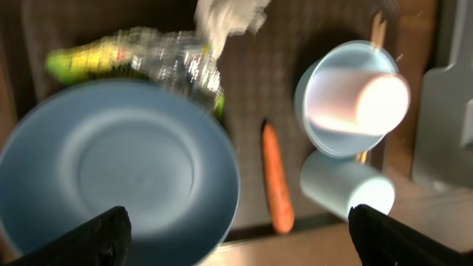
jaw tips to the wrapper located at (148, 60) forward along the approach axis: 5.6 inches
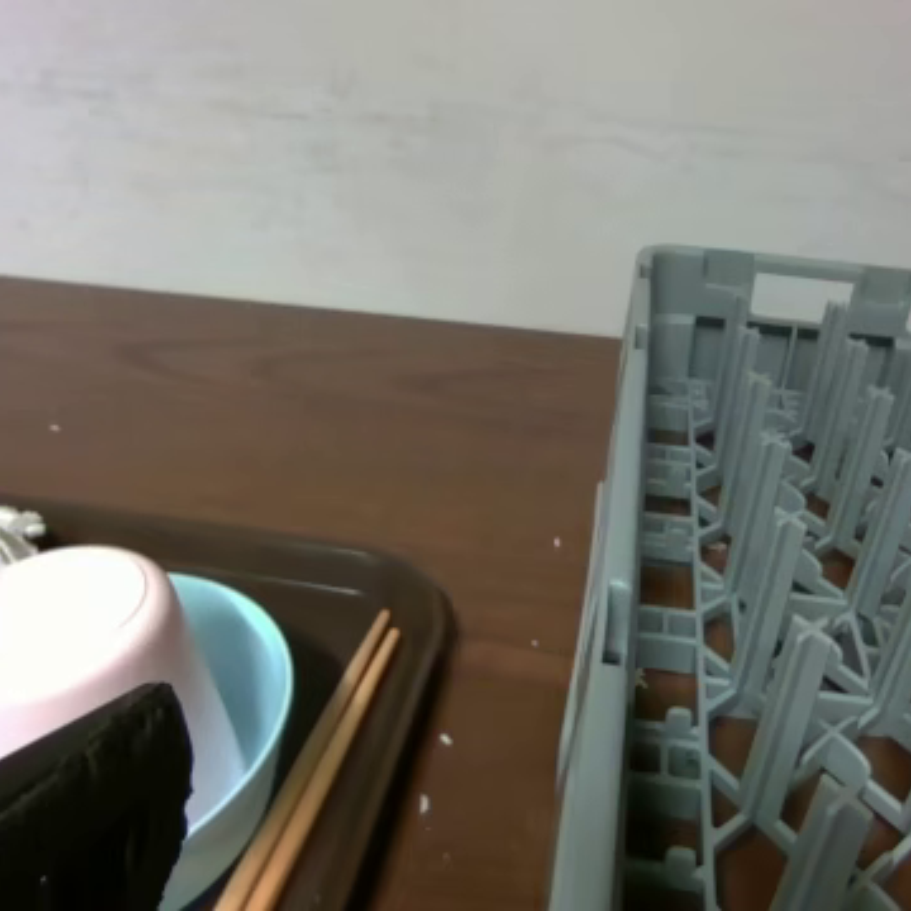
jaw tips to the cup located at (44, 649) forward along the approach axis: 3.7 inches
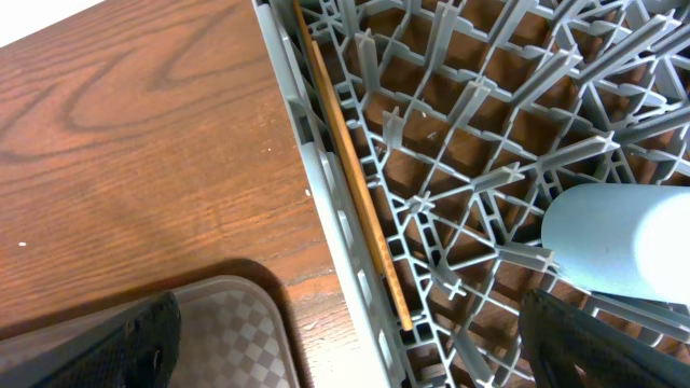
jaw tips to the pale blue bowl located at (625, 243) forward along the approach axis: 3.1 inches
